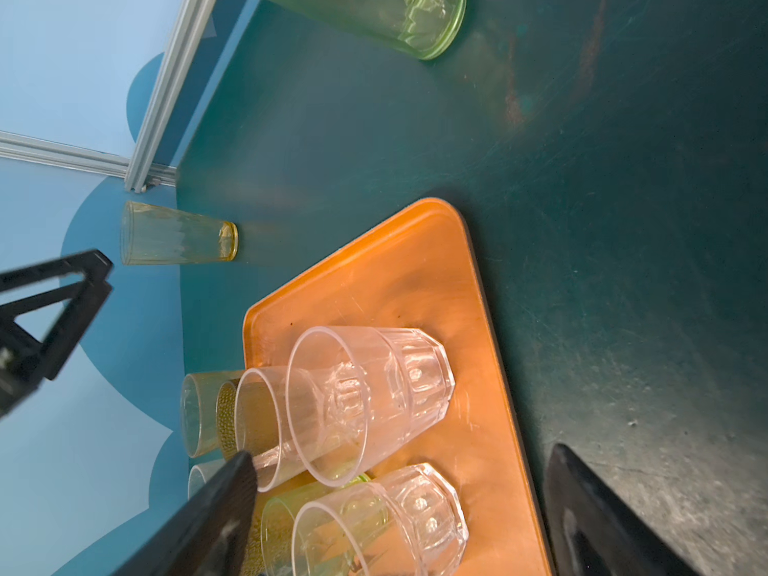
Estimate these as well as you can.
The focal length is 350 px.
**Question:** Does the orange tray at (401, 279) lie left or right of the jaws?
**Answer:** Right.

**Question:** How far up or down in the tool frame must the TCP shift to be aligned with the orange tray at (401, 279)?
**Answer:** 4.7cm down.

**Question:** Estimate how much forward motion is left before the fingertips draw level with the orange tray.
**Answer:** 19.0cm.

